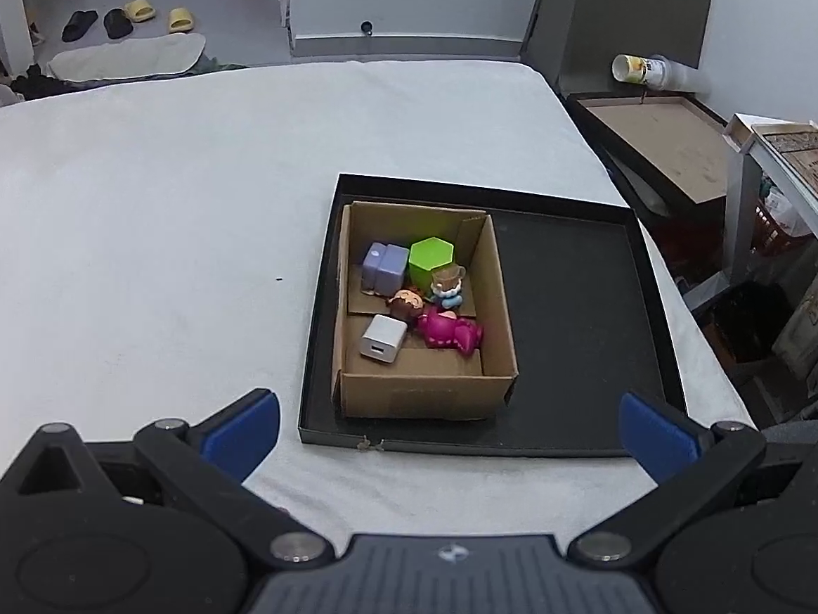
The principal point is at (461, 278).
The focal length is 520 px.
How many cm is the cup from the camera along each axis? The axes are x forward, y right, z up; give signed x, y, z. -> [98.5, 37.3, 42.1]
